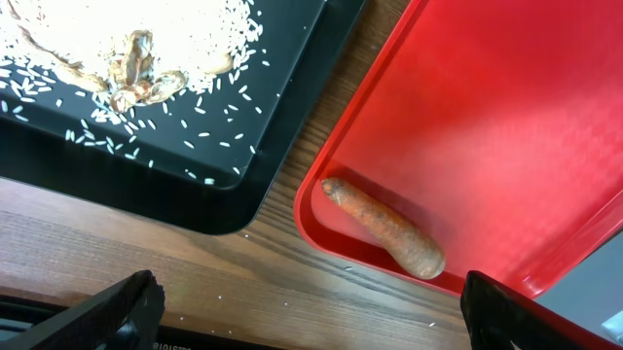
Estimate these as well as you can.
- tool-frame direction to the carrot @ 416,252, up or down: down
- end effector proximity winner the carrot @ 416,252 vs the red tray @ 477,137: carrot
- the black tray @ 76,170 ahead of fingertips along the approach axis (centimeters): 9.5
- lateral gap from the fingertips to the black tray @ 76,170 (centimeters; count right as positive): -13.8
